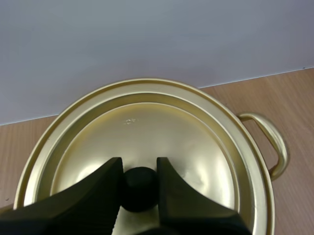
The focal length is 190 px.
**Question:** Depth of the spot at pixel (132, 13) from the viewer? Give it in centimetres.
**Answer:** 13.2cm

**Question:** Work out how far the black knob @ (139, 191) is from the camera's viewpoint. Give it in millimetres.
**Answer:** 111mm

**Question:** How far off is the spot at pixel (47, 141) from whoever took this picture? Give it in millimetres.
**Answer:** 147mm

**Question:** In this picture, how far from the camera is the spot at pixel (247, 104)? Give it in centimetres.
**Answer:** 24.3cm

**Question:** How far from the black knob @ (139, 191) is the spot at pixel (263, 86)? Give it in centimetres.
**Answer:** 22.4cm

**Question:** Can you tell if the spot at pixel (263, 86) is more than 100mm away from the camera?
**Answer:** yes

